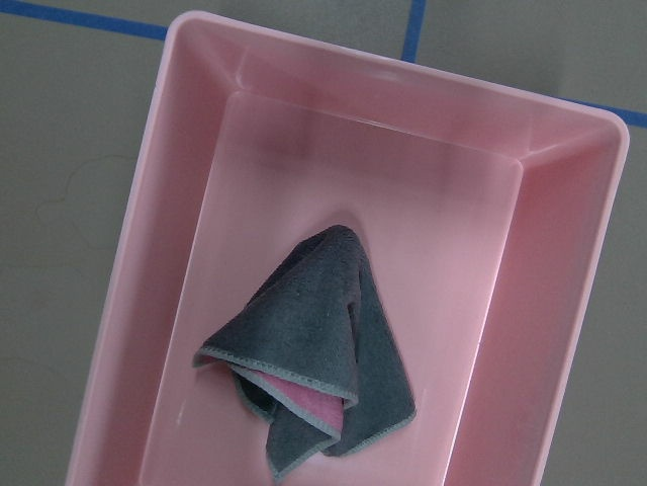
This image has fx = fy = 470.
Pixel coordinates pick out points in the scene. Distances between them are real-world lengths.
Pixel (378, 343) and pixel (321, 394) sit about 6.3 centimeters from each other.
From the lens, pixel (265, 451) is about 35.0 centimeters away.
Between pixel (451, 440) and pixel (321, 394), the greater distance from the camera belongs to pixel (451, 440).
